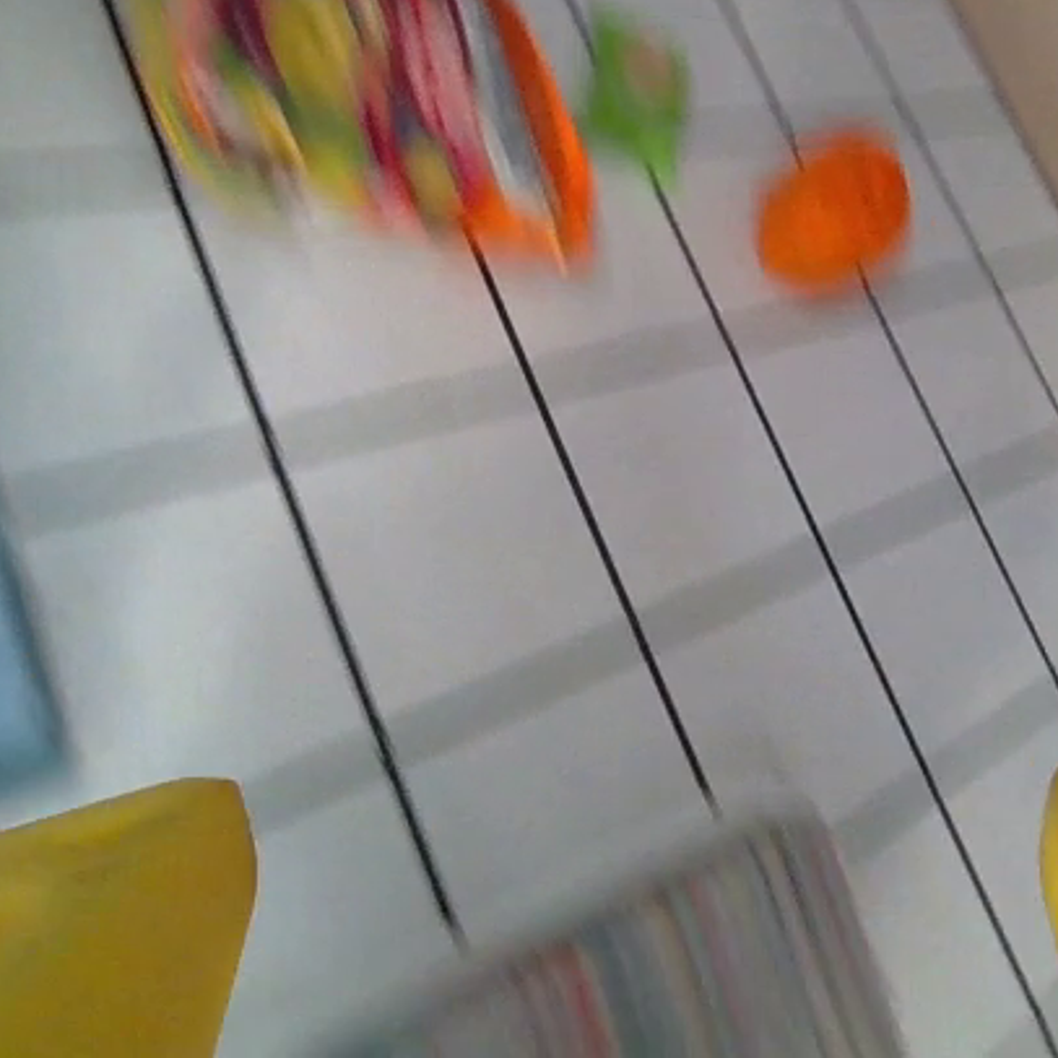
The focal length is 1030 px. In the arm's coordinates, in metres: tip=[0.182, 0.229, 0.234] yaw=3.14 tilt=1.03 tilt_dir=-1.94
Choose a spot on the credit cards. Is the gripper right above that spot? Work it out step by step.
Credit cards: at (674, 978)
Spot straight below the gripper: (202, 919)
Offset right in the picture ≈ 0.109 m
Offset up in the picture ≈ -0.016 m
Picture right, in the arm's axes = (cos(yaw), sin(yaw)) = (cos(3.14), sin(3.14)) = (-1.000, 0.002)
Picture up, in the arm's axes = (-sin(yaw), cos(yaw)) = (-0.002, -1.000)
Move = offset right × picture right + offset up × picture up = 0.109 × (-1.000, 0.002) + (-0.016) × (-0.002, -1.000) = (-0.109, 0.016) m
New position = tip + move = (0.182, 0.229) + (-0.109, 0.016) = (0.073, 0.245) m
Distance to move = √((-0.109)² + 0.016²) = 0.110 m
Lined up (within 0.02 m)? 0.110 ≥ 0.02, so no
